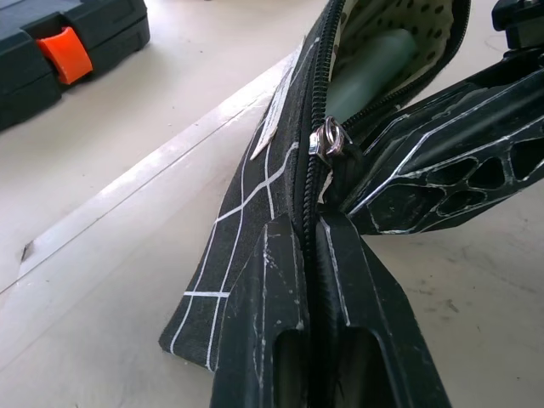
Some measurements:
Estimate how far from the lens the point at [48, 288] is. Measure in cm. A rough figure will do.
18 cm
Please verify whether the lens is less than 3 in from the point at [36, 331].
no
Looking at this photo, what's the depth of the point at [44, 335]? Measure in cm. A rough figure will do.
17 cm
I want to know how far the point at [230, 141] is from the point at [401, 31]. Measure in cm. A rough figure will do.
14 cm
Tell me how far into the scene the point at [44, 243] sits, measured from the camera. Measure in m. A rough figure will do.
0.20 m
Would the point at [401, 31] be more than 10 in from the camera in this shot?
no
